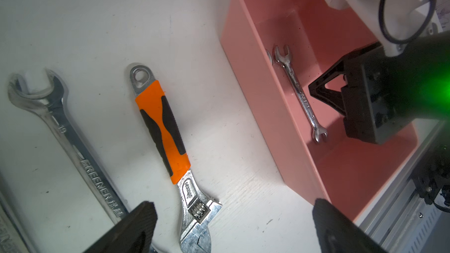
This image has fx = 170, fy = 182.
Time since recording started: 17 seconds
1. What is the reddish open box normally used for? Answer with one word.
Storage
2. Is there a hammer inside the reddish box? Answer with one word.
No
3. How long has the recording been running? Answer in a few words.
17 seconds
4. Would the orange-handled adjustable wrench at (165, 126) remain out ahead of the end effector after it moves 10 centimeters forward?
No
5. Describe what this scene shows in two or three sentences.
Several hand tools lie on a pale surface, including a silver open-ended wrench and an adjustable one with an orange and black handle. To the right is a reddish box with a small silver wrench inside, and a dark mechanical gripper with a green glow reaches over it. Two dark fingertips show at the bottom edge of the view.
